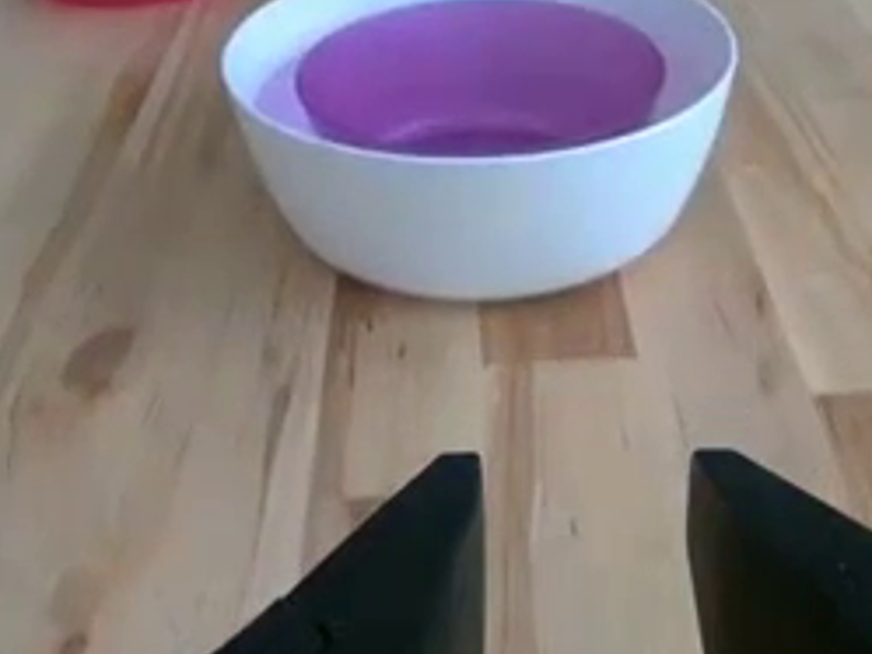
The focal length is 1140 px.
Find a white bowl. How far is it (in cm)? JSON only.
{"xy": [481, 187], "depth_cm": 30.8}
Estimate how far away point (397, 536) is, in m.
0.08
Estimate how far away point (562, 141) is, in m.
0.41
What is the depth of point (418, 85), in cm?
42.2
